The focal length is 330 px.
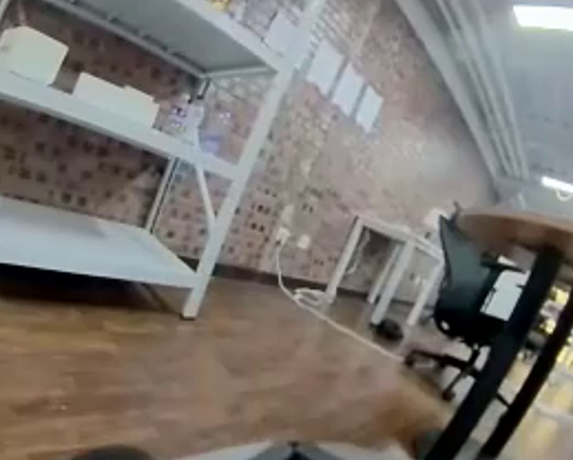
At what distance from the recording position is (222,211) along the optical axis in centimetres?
125.8

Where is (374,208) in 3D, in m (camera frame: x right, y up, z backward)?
(0.862, 0.215, -3.216)

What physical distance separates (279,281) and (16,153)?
1949 mm

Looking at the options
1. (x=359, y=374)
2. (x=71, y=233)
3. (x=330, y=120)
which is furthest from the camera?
(x=330, y=120)

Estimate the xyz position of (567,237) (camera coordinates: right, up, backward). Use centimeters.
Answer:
(56.8, 0.3, -56.4)

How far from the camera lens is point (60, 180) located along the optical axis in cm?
137.2

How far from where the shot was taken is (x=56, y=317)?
858 mm

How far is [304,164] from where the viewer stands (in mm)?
2452

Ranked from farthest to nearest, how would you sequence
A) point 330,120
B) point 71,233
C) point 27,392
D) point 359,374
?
1. point 330,120
2. point 359,374
3. point 71,233
4. point 27,392

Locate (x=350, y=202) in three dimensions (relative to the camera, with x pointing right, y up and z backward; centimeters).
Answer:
(56.7, 25.0, -294.0)

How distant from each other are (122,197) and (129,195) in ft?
0.118

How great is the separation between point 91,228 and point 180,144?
23.47 inches

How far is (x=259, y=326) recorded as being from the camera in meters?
1.562

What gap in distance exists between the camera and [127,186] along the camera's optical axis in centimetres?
159.4

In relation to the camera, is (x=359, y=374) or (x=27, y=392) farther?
(x=359, y=374)

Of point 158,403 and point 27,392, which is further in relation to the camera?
point 158,403

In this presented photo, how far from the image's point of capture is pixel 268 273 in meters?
2.523

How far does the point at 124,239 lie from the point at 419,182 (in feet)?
10.570

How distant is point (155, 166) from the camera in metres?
1.660

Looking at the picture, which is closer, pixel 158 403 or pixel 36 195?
pixel 158 403

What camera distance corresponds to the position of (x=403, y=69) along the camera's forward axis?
2.914m

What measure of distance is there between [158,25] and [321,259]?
2.182 m

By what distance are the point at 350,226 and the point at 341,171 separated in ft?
1.845
